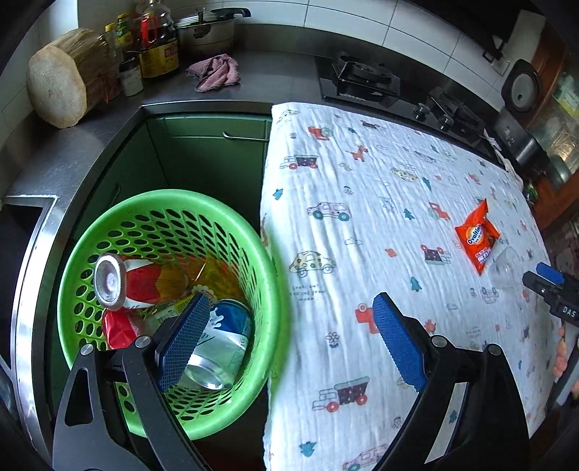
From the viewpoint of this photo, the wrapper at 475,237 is 243 mm away.
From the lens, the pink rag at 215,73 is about 425 mm away.
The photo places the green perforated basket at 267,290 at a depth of 192 mm.
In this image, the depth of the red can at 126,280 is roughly 183 mm.
